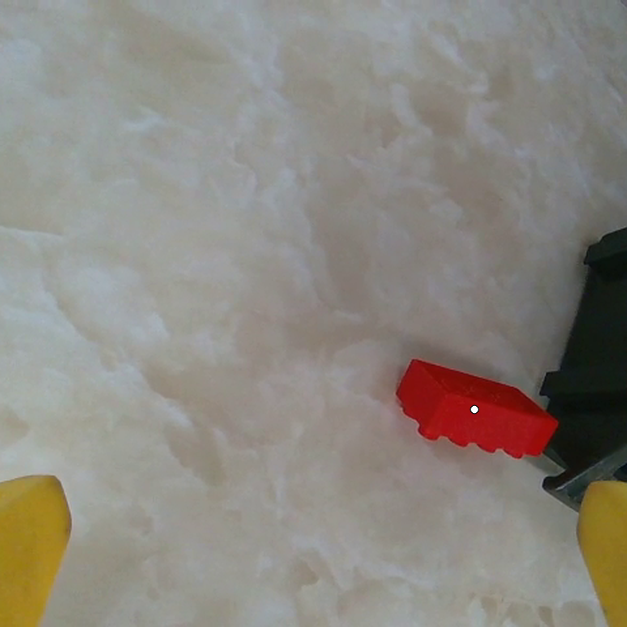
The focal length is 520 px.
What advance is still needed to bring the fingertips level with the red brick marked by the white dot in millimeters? 103
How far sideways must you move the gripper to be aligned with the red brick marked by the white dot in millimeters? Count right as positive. 62
